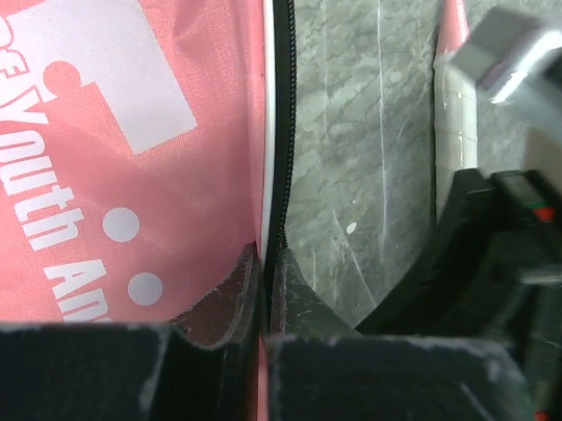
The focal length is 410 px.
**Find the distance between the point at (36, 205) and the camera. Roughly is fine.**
~16 cm

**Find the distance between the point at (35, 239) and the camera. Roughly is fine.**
~16 cm

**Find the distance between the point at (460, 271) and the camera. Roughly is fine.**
~17 cm

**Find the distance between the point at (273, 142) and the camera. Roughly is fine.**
~14 cm

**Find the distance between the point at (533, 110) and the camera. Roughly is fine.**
~11 cm

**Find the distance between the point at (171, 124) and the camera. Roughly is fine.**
~17 cm

